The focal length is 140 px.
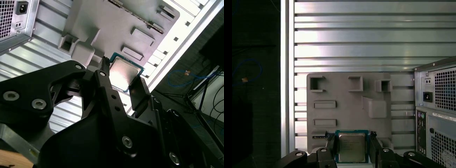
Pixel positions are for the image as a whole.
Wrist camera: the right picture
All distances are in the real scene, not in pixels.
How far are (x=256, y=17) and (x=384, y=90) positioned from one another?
54.71 inches

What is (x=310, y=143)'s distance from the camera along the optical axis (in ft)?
1.172

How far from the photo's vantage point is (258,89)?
1.213 metres

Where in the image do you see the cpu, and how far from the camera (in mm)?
(351,150), 151 mm

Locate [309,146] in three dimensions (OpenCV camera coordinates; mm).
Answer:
(-87, 157, 356)

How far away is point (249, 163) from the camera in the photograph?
1201 mm

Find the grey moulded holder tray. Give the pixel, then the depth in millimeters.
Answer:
[344,94], 360 millimeters

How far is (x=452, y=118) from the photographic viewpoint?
0.776ft

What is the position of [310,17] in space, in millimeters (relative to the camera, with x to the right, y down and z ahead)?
(-89, -185, 373)

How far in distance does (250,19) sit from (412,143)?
4.989 ft

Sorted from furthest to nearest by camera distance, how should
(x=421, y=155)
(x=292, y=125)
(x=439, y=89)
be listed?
1. (x=292, y=125)
2. (x=439, y=89)
3. (x=421, y=155)

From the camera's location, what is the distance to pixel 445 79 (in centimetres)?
27.2

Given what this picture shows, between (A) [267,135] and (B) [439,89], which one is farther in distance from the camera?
(A) [267,135]

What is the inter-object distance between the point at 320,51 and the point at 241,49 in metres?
1.217

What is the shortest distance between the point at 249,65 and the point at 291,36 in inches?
43.33

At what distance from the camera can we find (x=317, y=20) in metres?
0.373

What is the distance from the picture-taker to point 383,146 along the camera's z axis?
34.3 centimetres

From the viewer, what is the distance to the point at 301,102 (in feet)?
1.210

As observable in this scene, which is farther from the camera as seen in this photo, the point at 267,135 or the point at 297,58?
the point at 267,135
